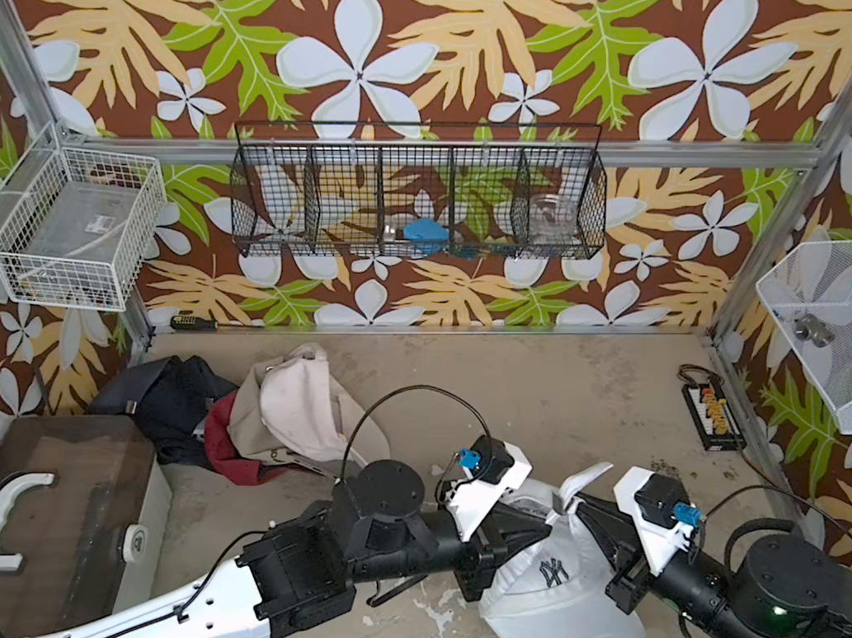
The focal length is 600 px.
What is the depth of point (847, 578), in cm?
42.2
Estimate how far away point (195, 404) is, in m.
1.017
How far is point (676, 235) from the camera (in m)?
1.094
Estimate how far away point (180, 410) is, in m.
1.026
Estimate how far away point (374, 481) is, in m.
0.487
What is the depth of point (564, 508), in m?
0.586
